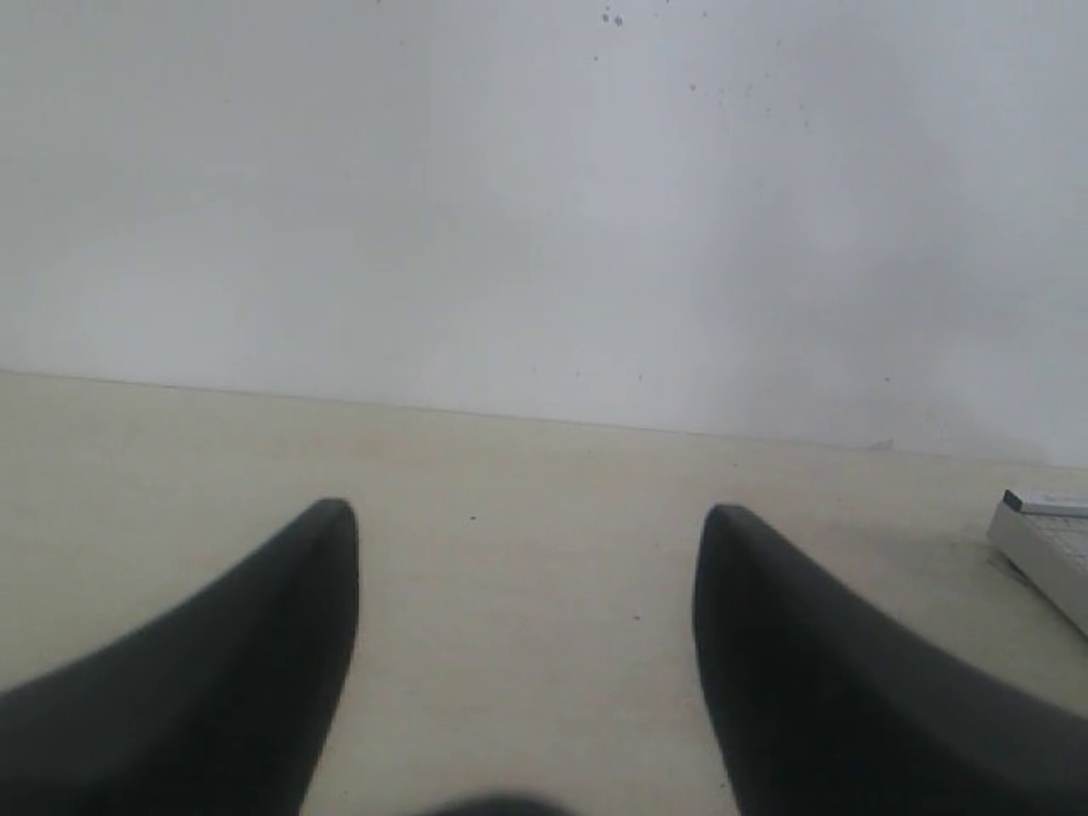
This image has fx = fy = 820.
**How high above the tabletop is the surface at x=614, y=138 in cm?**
roughly 24 cm

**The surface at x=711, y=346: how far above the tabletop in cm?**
roughly 8 cm

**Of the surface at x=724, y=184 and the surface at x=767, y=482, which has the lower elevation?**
the surface at x=767, y=482

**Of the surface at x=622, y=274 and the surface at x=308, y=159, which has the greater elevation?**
the surface at x=308, y=159

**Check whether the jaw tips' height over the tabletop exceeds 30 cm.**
no

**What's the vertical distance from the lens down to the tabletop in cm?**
roughly 31 cm

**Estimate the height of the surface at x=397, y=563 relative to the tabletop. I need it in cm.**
roughly 0 cm

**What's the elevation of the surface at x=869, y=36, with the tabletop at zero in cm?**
roughly 33 cm

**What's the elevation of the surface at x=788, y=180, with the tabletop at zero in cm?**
roughly 22 cm

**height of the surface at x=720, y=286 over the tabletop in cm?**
roughly 13 cm

